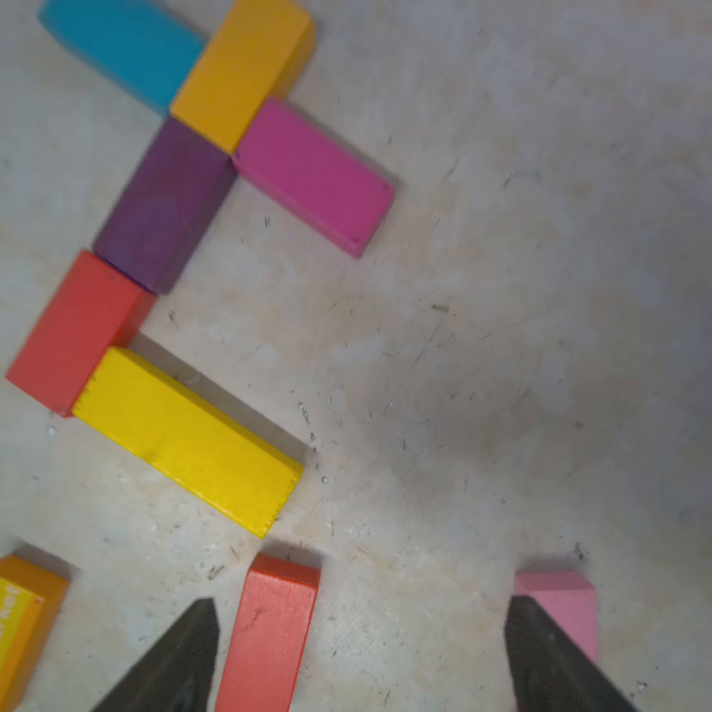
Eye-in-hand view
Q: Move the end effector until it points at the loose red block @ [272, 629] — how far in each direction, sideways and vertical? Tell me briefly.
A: It needs 3.9 cm to the left and 7.0 cm down.
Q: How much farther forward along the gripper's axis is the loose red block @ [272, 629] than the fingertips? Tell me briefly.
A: The loose red block @ [272, 629]: 3.8 cm.
